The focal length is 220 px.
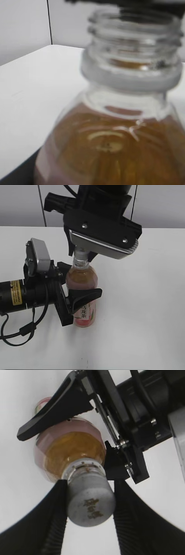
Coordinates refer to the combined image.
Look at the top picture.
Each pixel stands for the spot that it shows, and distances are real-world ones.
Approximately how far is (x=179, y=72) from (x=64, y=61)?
12.14 inches

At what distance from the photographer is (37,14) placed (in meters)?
0.726

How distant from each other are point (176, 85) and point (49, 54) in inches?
15.05

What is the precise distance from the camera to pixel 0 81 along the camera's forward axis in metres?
0.487

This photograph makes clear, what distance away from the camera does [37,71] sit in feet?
1.779

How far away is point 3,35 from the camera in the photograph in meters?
0.635

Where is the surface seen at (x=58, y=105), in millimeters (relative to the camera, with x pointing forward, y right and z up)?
(398, -62, -24)

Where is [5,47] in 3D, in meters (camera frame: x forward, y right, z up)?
(0.649, -0.250, 0.129)

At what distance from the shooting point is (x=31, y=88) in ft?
1.504

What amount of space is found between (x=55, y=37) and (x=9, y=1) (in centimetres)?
19.9

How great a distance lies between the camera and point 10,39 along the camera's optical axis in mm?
658

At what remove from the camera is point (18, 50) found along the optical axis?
693mm

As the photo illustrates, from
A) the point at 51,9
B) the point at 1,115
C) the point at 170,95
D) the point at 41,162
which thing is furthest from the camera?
the point at 51,9

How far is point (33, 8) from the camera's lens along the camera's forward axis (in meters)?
0.704

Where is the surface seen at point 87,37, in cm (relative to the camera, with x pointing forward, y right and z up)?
(72.0, -1.6, 18.2)

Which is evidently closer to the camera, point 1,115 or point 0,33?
point 1,115

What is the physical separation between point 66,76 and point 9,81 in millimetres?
122

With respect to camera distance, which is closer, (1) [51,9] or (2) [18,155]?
(2) [18,155]

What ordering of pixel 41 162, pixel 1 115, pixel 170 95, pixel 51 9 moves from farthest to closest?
pixel 51 9
pixel 170 95
pixel 1 115
pixel 41 162

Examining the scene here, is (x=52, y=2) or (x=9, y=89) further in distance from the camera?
(x=52, y=2)

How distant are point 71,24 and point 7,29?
199mm

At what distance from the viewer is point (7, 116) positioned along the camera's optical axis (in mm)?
362

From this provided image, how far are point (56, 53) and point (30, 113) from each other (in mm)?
332
